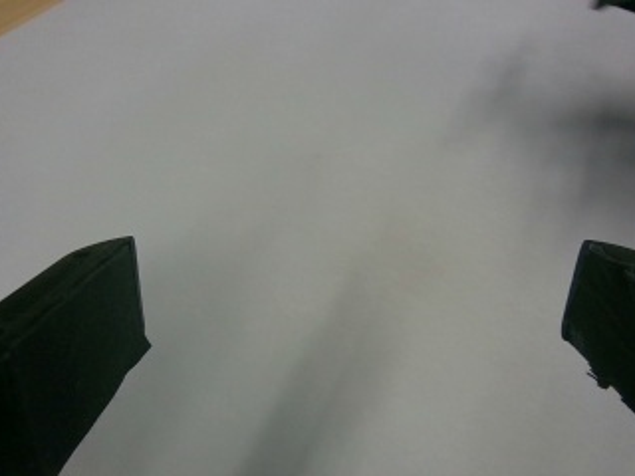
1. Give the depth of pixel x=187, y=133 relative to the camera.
27.5 cm.
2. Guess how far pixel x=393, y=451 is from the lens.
19.0 cm.
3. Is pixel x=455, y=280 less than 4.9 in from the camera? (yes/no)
No.
